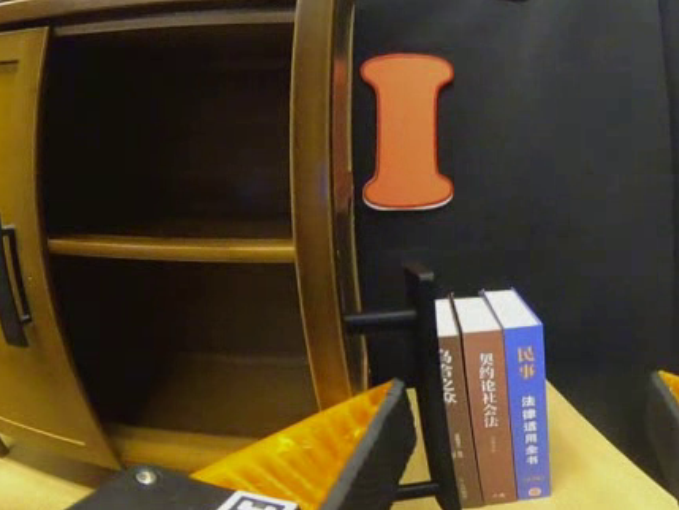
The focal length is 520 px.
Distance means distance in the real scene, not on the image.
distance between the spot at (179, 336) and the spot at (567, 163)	81.2 centimeters.
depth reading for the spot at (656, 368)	93.4 centimeters.
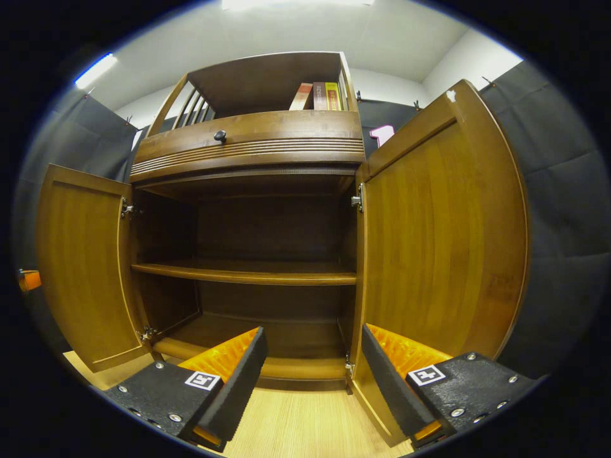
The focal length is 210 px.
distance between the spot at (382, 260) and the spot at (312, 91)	65.9 centimeters.
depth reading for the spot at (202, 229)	72.5 centimeters.
